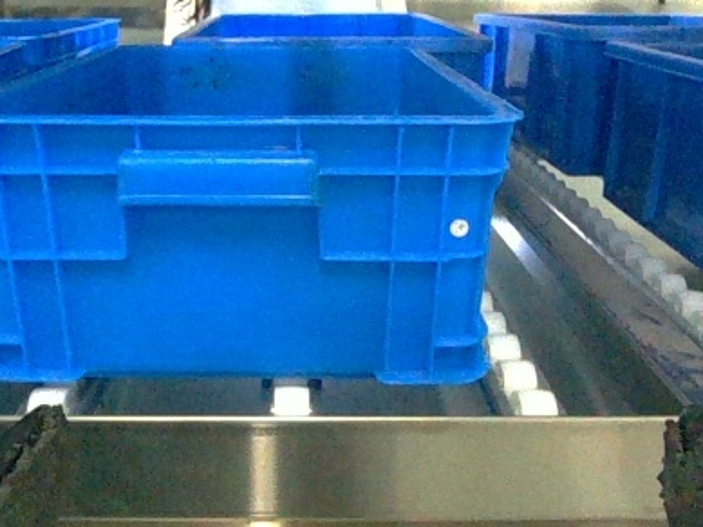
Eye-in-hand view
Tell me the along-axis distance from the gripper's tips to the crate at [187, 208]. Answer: 28.0 cm from the fingertips.
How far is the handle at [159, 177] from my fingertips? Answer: About 29.2 cm from the handle at [159, 177].
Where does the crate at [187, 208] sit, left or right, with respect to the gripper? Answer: Left, that's it.
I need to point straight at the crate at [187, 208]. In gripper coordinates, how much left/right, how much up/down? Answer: Move 7.2 cm left and 9.9 cm down.
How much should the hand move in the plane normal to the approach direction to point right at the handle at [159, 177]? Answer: Go 8.3 cm left and 7.7 cm down.
